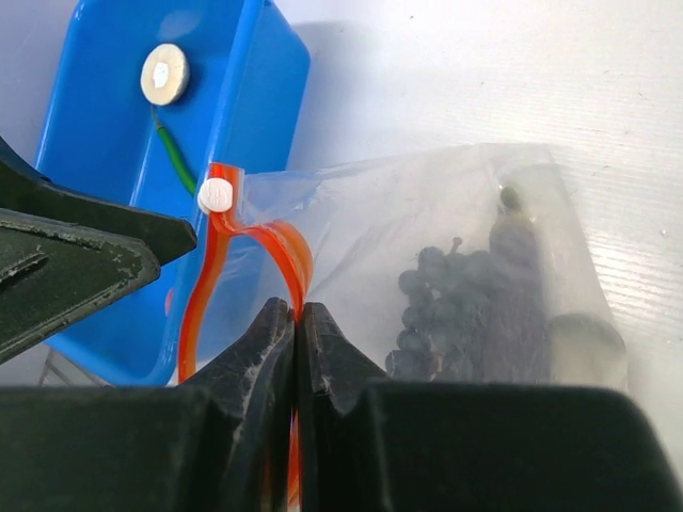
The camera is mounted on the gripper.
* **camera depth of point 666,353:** 303 millimeters
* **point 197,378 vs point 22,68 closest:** point 197,378
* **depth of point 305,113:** 473 millimeters
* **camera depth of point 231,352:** 99 millimeters
